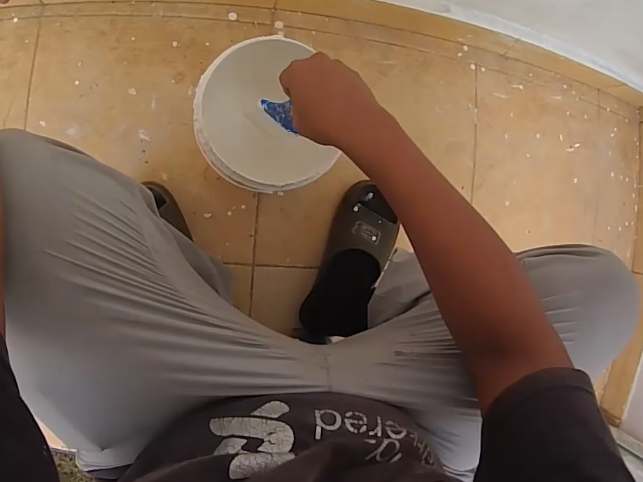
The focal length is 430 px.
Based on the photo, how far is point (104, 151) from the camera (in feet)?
1.962

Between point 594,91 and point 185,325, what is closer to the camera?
point 185,325

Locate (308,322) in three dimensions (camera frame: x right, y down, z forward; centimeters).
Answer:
(-1.9, 13.0, 68.7)

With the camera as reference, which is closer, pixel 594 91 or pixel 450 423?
pixel 450 423

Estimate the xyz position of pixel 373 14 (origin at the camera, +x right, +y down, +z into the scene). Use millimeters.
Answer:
(98, -370, 642)

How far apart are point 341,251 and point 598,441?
49.2 cm

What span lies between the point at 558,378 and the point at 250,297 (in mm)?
514

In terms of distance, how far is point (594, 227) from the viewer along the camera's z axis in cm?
88.9

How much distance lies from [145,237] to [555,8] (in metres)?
0.698

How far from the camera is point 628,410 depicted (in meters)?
0.887

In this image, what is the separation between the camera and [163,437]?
1.022 ft

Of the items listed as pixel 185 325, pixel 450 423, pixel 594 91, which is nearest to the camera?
pixel 185 325

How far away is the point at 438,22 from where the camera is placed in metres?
0.683

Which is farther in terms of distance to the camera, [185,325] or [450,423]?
[450,423]

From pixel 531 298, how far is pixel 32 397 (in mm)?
396

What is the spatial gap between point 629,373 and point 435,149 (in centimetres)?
83.7

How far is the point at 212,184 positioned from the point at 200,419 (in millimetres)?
417

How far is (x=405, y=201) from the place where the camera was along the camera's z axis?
341 millimetres

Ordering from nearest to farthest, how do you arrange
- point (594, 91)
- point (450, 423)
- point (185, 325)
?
point (185, 325), point (450, 423), point (594, 91)

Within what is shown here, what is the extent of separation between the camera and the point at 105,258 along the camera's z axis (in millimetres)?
274

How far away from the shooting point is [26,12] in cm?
52.4

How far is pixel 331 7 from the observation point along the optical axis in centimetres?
61.2

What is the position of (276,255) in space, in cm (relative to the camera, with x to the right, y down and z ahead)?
(-7.2, 2.4, 69.1)
